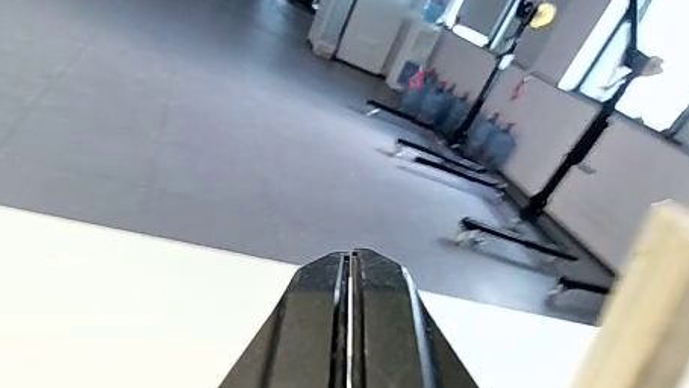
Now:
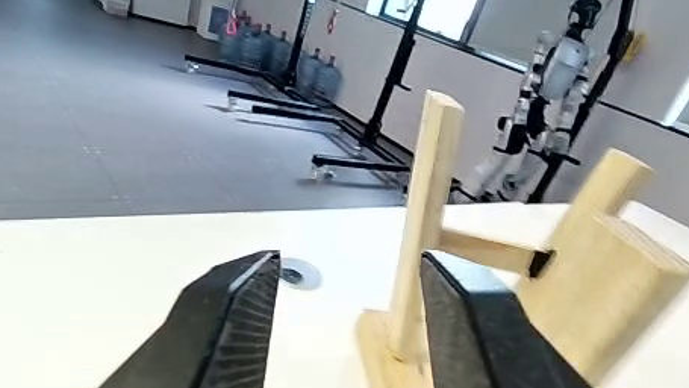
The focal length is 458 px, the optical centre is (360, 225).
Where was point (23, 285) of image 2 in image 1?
[49, 311]
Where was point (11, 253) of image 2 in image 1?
[64, 267]
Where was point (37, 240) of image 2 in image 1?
[101, 257]
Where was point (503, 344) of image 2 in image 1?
on the gripper
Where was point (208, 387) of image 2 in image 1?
on the gripper
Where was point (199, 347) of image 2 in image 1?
on the gripper
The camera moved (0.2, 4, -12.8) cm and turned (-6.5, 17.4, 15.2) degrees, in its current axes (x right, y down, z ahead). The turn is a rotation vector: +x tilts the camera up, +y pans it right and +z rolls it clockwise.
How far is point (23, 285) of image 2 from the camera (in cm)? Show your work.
Match in image 1: (49, 311)
Lens distortion: small
Without the rotation = (49, 311) rotated by (6.5, -17.4, -15.2) degrees = (-158, 397)
Parallax in x = -158 - 23 = -181 px
Pixels from centre = -158 - 360 = -518 px
Depth = (focal length * move right - pixels from centre * move ahead) / parallax = (458 * 0.2 - (-518) * (-12.8)) / (-181) = (91.6 - 6630.4) / (-181) = -6538.8 / (-181) = 36.1 cm
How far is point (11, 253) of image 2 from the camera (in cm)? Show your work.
Match in image 1: (64, 267)
Lens distortion: small
Without the rotation = (64, 267) rotated by (6.5, -17.4, -15.2) degrees = (-157, 339)
Parallax in x = -157 - 11 = -168 px
Pixels from centre = -157 - 360 = -517 px
Depth = (focal length * move right - pixels from centre * move ahead) / parallax = (458 * 0.2 - (-517) * (-12.8)) / (-168) = (91.6 - 6617.6) / (-168) = -6526 / (-168) = 38.8 cm
